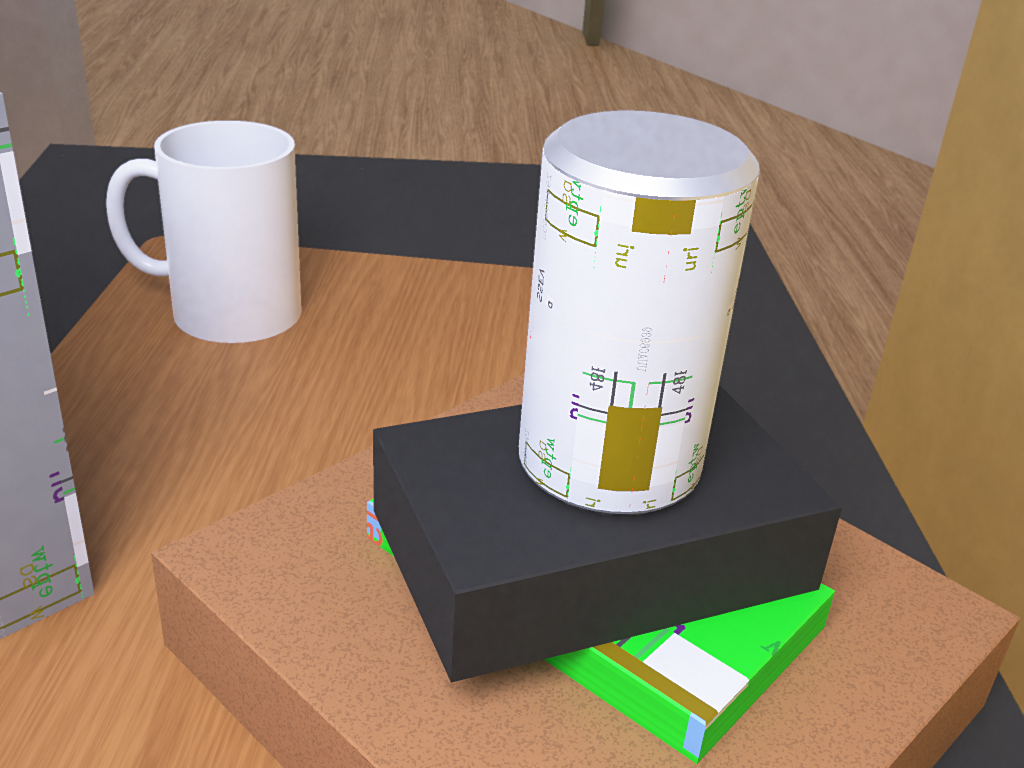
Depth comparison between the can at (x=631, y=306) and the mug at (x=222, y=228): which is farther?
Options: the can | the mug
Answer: the mug
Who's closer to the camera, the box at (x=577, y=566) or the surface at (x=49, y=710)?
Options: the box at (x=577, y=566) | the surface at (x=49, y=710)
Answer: the box at (x=577, y=566)
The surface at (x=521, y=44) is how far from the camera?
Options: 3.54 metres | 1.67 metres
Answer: 3.54 metres
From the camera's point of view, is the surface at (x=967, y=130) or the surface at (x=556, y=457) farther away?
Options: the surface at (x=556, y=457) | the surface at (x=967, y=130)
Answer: the surface at (x=967, y=130)
